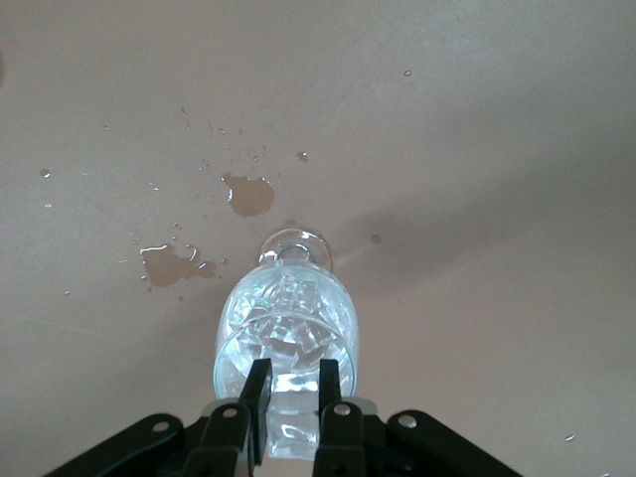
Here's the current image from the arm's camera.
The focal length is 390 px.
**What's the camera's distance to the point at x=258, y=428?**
It's about 12.6 cm away.

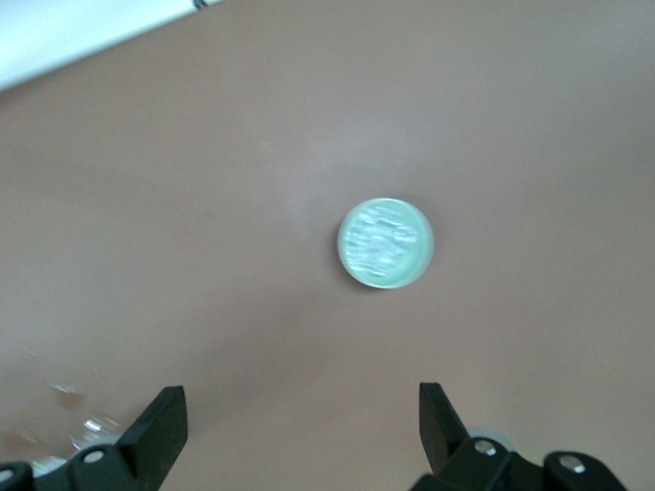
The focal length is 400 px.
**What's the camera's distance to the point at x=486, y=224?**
It's about 65.6 cm away.

